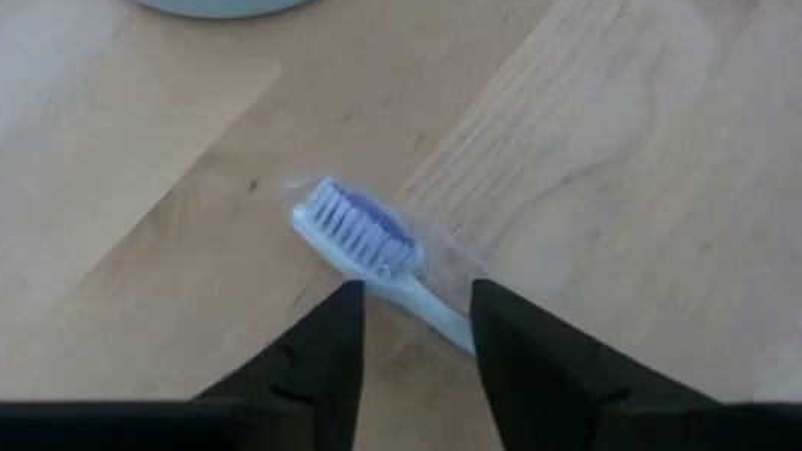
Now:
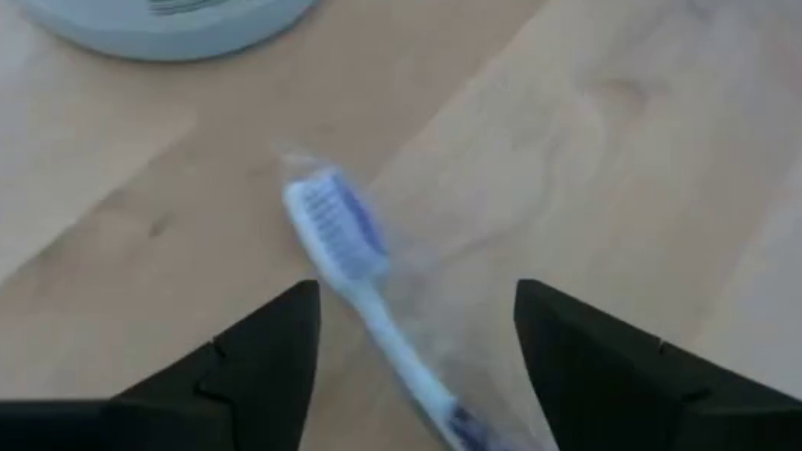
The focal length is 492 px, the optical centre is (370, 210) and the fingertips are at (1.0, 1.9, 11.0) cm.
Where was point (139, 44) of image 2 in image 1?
[219, 1]
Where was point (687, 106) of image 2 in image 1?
out of view
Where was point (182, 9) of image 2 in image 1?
out of view
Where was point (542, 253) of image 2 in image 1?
[643, 186]
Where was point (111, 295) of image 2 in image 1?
[217, 251]
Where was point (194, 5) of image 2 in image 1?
out of view
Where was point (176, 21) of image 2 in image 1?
out of view
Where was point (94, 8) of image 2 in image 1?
out of view
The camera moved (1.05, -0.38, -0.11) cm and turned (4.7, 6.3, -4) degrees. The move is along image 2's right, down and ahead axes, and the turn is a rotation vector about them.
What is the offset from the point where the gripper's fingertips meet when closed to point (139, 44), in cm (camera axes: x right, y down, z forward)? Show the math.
In image 1: (219, 1)
Lens distortion: small
Without the rotation = (219, 1) rotated by (-4.7, -6.3, 4) degrees = (177, 28)
Shift in x = 177 - 139 = 38 px
Pixels from centre = 177 - 370 = -193 px
Depth = (focal length * move right - pixels from centre * move ahead) / shift = (492 * 1.05 - (-193) * (-0.11)) / 38 = (516.6 - 21.23) / 38 = 495.37 / 38 = 13.0 cm
Right of the camera = (x - centre x) * depth / focal length = (139 - 370) * 13.0 / 492 = -6.1 cm
Down from the camera = (y - centre y) * depth / focal length = (44 - 210) * 13.0 / 492 = -4.4 cm
From the fingertips = (right, down, depth) - fingertips = (-6.1, -4.4, 13.0) - (1.0, 1.9, 11.0) = (-7.1, -6.3, 2.0) cm
Between the fingers? no
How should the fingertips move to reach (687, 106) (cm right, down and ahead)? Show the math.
In image 1: out of view, so can't triangulate
Depth: about 15.5 cm
Right of the camera = (x - centre x) * depth / focal length = (687 - 370) * 15.5 / 492 = 10.0 cm
Down from the camera = (y - centre y) * depth / focal length = (106 - 210) * 15.5 / 492 = -3.3 cm
From the fingertips = (right, down, depth) - fingertips = (10.0, -3.3, 15.5) - (1.0, 1.9, 11.0) = (9.0, -5.2, 4.5) cm
Between the fingers? no
